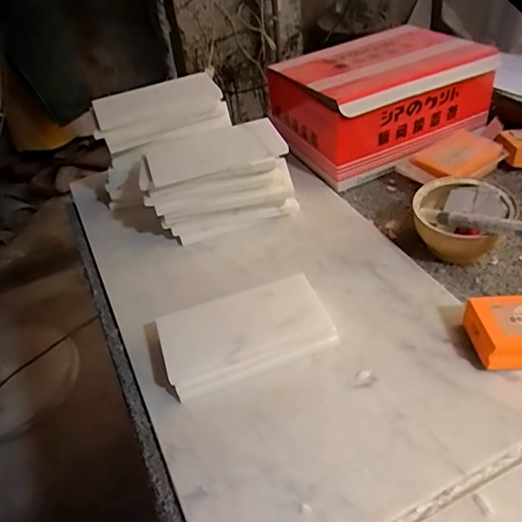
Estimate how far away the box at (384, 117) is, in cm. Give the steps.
Edges: (273, 125), (500, 55)
True size ~ 32.7 cm
Size in the image = sqrt((500 - 273)**2 + (125 - 55)**2) = 238 px
Focal length ~ 510 px
Distance from the camera = focal length * true size / size in the image = 510 * 32.7 / 238 = 70.1 cm
